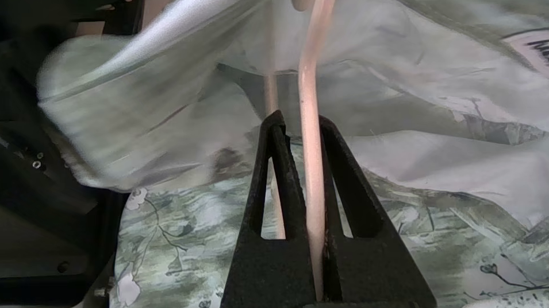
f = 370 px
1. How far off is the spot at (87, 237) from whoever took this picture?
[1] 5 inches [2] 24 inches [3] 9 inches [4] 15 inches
[4]
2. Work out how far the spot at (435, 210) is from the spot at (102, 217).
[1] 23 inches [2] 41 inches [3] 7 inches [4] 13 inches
[4]
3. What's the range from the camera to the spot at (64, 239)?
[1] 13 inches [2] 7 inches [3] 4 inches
[1]
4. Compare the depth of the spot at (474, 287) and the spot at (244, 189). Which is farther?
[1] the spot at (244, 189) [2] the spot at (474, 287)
[1]
